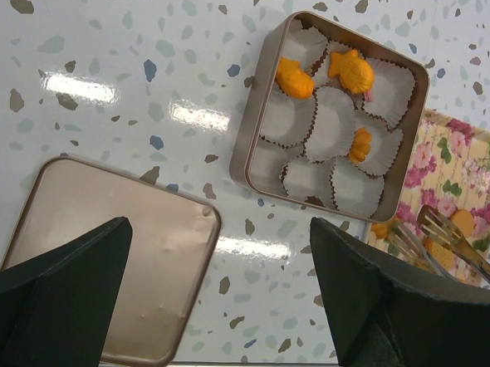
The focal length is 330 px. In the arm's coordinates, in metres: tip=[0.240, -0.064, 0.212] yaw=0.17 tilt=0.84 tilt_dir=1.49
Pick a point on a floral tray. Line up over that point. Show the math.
Floral tray: at (452, 173)
Where the gripper would land: (175, 186)
Error right in the picture ≈ 0.380 m
Error up in the picture ≈ 0.012 m
Picture right, in the arm's axes = (cos(yaw), sin(yaw)) = (cos(0.17), sin(0.17)) = (0.986, 0.169)
Picture up, in the arm's axes = (-sin(yaw), cos(yaw)) = (-0.169, 0.986)
Move = error right × picture right + error up × picture up = 0.380 × (0.986, 0.169) + 0.012 × (-0.169, 0.986) = (0.373, 0.076) m
Goal = tip + move = (0.240, -0.064) + (0.373, 0.076) = (0.613, 0.012) m
Distance to move = √(0.373² + 0.076²) = 0.381 m
Lined up to begin with (within 0.02 m)? 0.381 ≥ 0.02, so no
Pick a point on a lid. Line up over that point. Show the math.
Lid: at (75, 196)
Where the gripper would land: (175, 186)
Error right in the picture ≈ -0.096 m
Error up in the picture ≈ -0.008 m
Picture right, in the arm's axes = (cos(yaw), sin(yaw)) = (cos(0.17), sin(0.17)) = (0.986, 0.169)
Picture up, in the arm's axes = (-sin(yaw), cos(yaw)) = (-0.169, 0.986)
Move = error right × picture right + error up × picture up = -0.096 × (0.986, 0.169) + (-0.008) × (-0.169, 0.986) = (-0.093, -0.024) m
Goal = tip + move = (0.240, -0.064) + (-0.093, -0.024) = (0.147, -0.088) m
Distance to move = √((-0.093)² + (-0.024)²) = 0.096 m
Lined up to begin with (within 0.02 m)? 0.096 ≥ 0.02, so no
